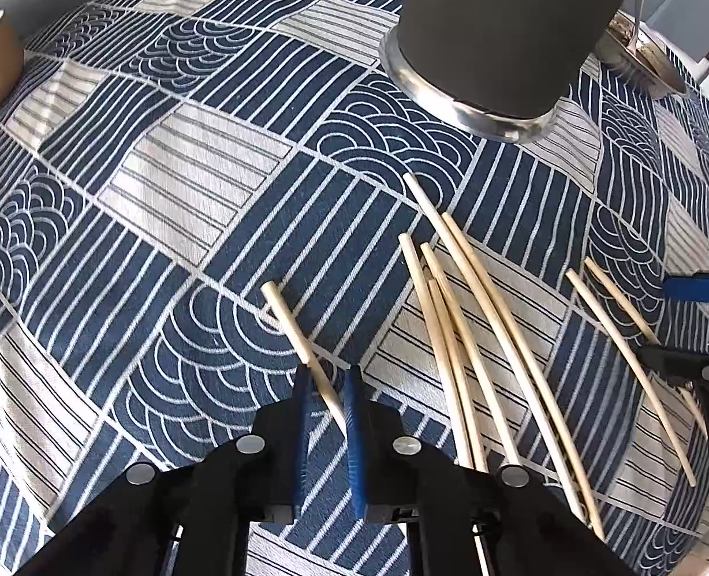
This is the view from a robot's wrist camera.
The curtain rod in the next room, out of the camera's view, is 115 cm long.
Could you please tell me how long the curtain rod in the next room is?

The curtain rod is 115 cm long.

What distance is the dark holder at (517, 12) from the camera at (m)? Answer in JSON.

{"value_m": 0.10}

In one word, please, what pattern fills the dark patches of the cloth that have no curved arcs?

Striped

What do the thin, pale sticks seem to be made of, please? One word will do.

Wood

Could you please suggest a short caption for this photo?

Gripper reaching for a thin stick

